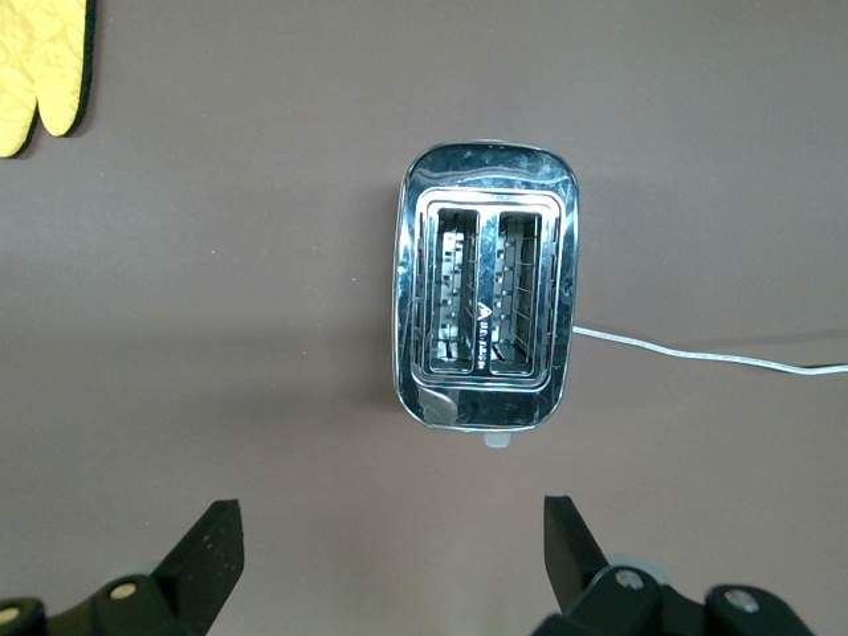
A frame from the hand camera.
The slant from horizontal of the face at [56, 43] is 3°.
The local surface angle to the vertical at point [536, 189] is 87°.
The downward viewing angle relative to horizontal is 84°.
